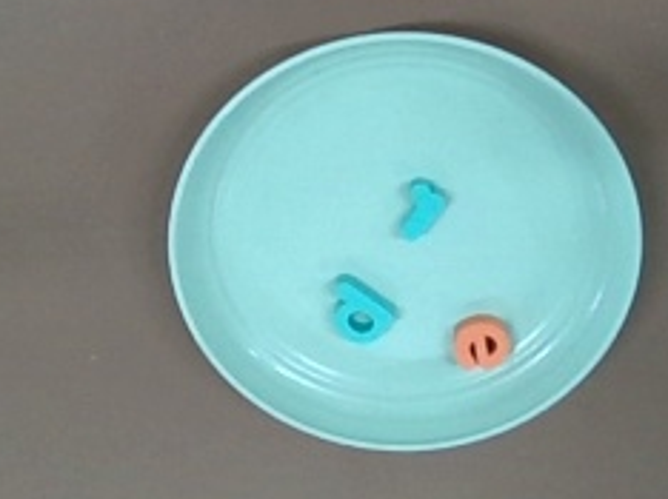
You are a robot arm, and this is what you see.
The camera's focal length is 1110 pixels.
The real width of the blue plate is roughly 19.7 cm.
